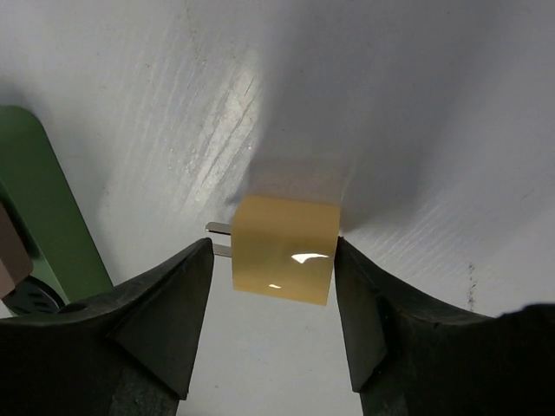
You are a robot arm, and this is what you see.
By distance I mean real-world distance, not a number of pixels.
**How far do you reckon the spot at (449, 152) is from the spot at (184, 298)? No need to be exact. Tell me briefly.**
~11 cm

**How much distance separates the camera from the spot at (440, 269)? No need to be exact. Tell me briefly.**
Close to 16 cm.

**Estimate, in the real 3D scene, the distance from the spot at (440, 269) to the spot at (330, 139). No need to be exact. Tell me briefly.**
The distance is about 8 cm.

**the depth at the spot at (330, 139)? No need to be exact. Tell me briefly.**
It's about 13 cm away.

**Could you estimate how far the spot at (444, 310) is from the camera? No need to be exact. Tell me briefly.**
7 cm, roughly.

